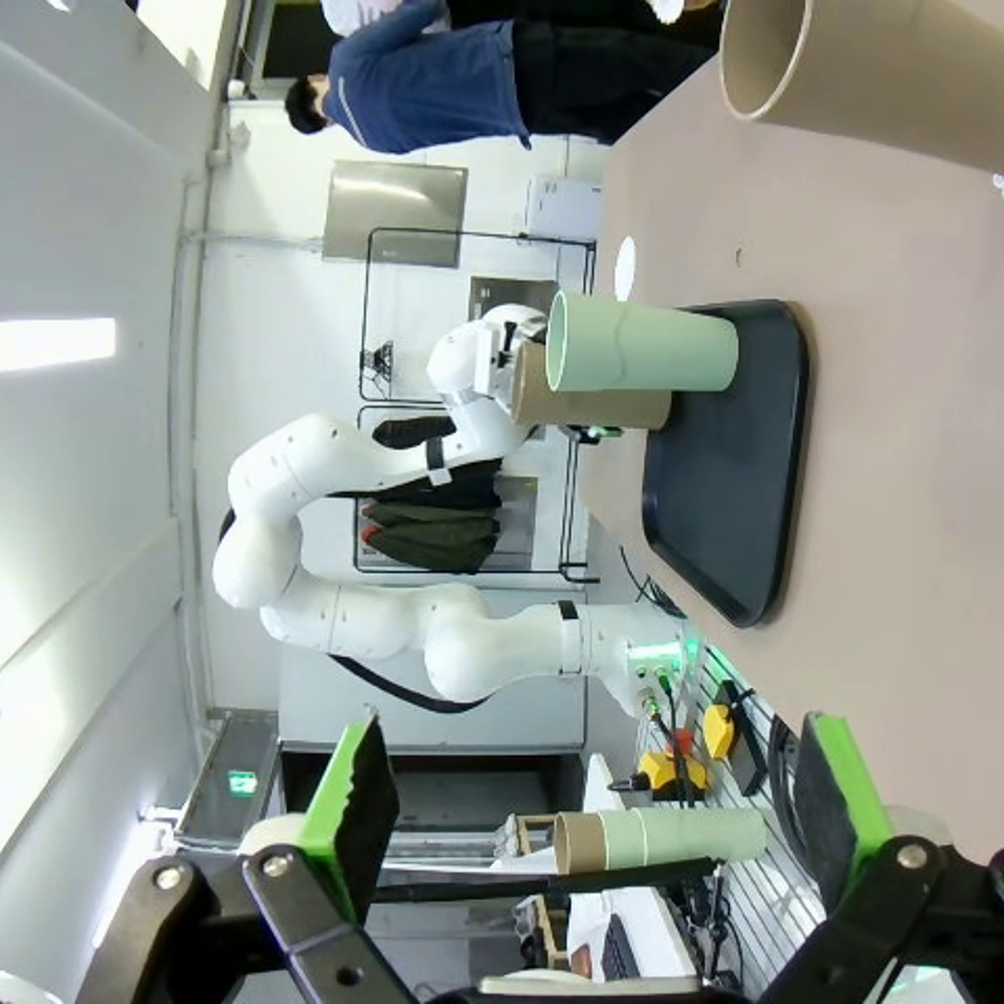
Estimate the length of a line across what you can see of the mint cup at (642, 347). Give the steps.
Physical size ~ 7.0 cm
Edge pixels: (642, 306), (642, 388)
Size in the image = 388 - 306 = 82 px
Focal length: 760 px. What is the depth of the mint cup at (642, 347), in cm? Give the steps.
Distance from the camera = focal length * physical size / size in the image = 760 * 7.0 / 82 = 64.9 cm
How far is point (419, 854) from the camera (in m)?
3.739
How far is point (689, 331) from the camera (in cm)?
63.0
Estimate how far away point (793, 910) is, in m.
0.762
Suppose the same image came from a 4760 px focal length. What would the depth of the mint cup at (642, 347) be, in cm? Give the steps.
Distance from the camera = focal length * physical size / size in the image = 4760 * 7.0 / 82 = 406.3 cm
